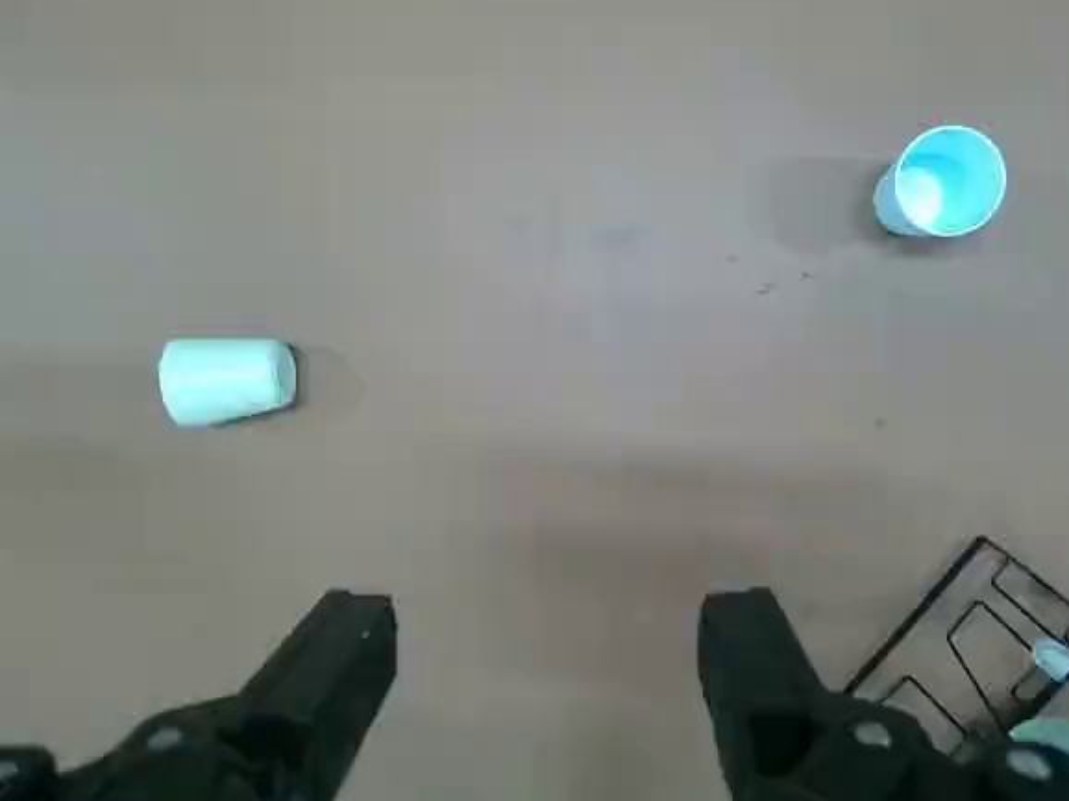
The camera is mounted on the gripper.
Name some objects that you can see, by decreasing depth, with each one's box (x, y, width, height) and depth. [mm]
1. light blue cup: [159, 339, 137, 88], 564 mm
2. light blue cup: [873, 126, 133, 113], 552 mm

